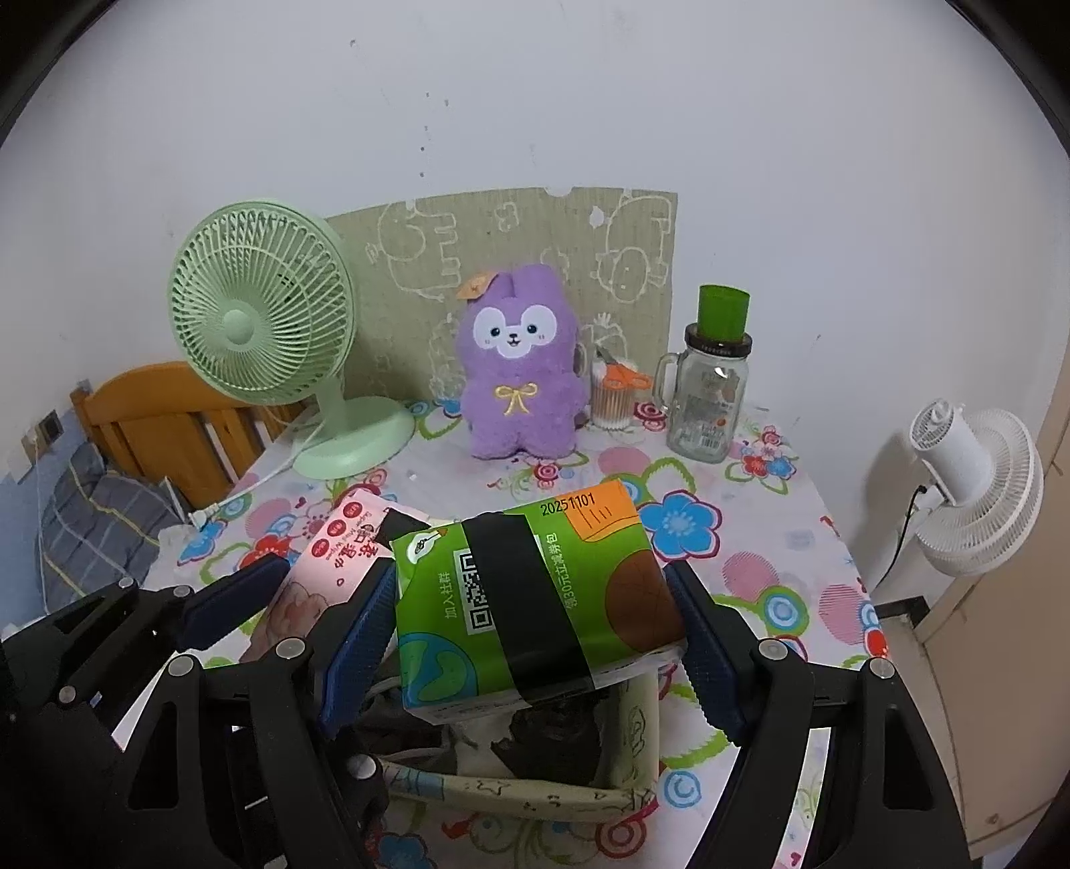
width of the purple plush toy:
0.119 m
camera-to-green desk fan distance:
0.284 m
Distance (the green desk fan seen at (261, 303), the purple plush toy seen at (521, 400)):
0.276 m
